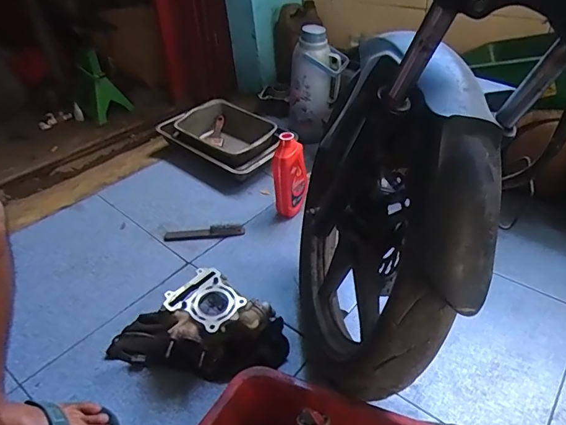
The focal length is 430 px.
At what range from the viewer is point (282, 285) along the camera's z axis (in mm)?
958

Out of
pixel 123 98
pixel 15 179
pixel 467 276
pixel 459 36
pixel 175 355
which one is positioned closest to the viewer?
pixel 467 276

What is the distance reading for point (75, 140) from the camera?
5.661 feet

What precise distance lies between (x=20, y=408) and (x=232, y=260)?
491mm

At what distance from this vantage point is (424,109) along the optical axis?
0.466 meters

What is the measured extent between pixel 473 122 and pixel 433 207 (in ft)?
0.333

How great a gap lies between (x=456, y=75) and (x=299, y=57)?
36.70 inches

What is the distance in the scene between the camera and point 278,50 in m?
1.721

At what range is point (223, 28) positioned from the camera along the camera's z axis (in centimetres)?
174.9

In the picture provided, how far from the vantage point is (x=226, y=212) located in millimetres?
1269

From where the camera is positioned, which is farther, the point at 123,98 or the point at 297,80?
the point at 123,98

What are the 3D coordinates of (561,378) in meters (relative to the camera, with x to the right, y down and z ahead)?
(0.513, 0.305, 0.750)

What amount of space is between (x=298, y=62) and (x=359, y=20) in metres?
0.488

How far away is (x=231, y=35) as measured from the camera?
1.767 m

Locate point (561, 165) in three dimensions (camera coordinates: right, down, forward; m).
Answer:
(0.722, -0.121, 1.058)

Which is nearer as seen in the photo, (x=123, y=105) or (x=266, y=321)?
(x=266, y=321)

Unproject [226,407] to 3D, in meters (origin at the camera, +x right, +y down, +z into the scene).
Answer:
(-0.080, 0.277, 0.614)

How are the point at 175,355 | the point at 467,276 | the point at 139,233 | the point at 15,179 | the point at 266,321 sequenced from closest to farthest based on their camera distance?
the point at 467,276, the point at 175,355, the point at 266,321, the point at 139,233, the point at 15,179

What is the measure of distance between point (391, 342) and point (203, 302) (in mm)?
434

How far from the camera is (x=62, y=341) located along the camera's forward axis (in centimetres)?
93.7

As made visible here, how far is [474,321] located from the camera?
33.93 inches

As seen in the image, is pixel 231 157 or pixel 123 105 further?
pixel 123 105

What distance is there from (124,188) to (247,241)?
46.8cm
